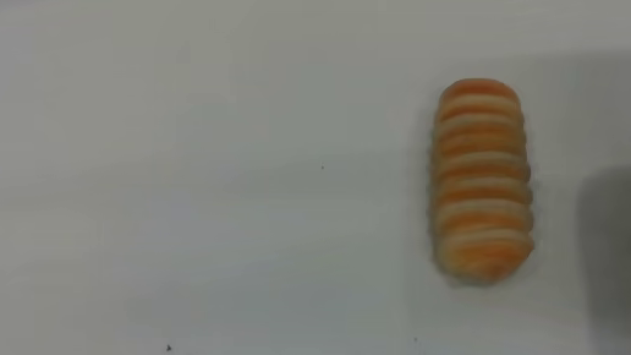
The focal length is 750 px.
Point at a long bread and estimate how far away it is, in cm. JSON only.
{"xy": [483, 181], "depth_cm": 47.9}
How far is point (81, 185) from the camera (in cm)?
51.5
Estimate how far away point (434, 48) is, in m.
0.572
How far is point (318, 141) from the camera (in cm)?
53.5
